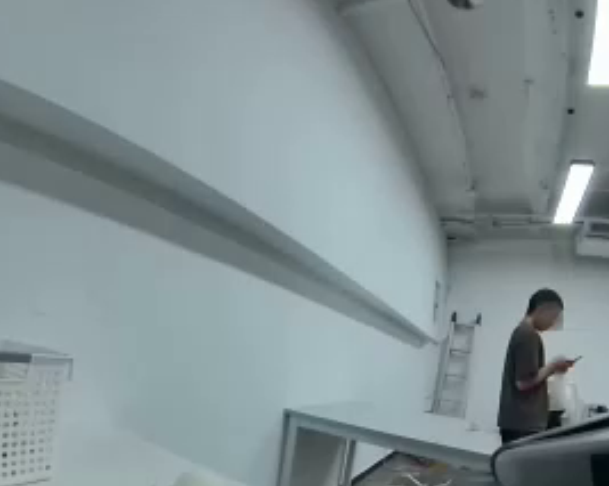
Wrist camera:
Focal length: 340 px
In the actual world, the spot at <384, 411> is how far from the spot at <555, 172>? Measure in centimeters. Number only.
335
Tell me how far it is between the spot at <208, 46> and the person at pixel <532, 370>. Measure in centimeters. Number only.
198
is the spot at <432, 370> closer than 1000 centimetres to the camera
yes
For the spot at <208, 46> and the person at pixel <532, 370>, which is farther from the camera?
person at pixel <532, 370>
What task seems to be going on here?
No clear handling task can be seen; a person is just standing and looking down at something held in their hands.
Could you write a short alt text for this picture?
A tilted view of a plain, pale-walled room with a long wall ledge and someone standing near the far end.
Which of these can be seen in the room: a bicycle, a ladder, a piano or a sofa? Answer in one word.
Ladder
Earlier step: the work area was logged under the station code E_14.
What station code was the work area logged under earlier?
The work area was logged under station code E_14.
